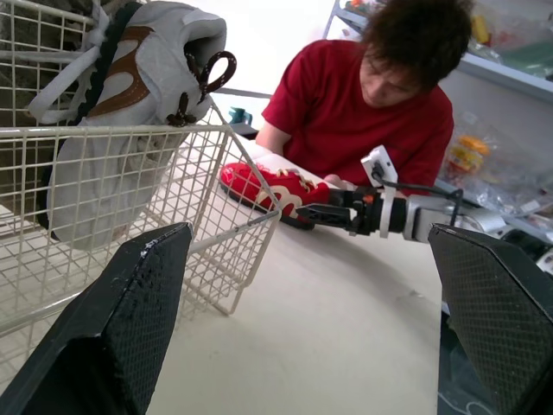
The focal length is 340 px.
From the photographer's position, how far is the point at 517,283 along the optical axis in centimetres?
6.5

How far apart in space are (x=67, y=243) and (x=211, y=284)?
0.402ft

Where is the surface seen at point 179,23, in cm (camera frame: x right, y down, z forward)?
(-5.9, -10.9, 20.1)

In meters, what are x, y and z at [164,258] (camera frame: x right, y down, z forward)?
(-0.026, 0.012, 0.079)

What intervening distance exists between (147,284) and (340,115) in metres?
0.903

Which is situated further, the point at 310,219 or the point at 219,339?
the point at 310,219

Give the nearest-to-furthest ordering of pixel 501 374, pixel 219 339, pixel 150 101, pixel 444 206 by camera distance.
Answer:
pixel 501 374 → pixel 150 101 → pixel 219 339 → pixel 444 206

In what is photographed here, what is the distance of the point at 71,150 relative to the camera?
7.50 inches

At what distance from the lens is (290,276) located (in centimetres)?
40.0

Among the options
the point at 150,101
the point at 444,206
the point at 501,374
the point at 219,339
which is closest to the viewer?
the point at 501,374

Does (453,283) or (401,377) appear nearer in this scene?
(453,283)

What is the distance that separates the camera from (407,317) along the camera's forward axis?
16.10 inches

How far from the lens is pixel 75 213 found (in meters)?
0.208

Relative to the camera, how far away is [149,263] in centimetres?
7.1

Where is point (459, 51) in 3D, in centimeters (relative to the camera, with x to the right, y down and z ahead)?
(36.1, -31.2, 67.5)

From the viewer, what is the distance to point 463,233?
0.088 m

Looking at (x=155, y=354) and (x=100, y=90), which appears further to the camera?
(x=100, y=90)

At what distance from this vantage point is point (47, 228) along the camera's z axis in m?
0.227

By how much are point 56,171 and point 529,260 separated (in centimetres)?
21.9

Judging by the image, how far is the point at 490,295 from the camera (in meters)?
0.072

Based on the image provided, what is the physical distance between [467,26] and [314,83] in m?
0.371

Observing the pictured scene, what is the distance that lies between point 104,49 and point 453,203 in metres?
0.406

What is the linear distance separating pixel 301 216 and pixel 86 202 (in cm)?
30.9
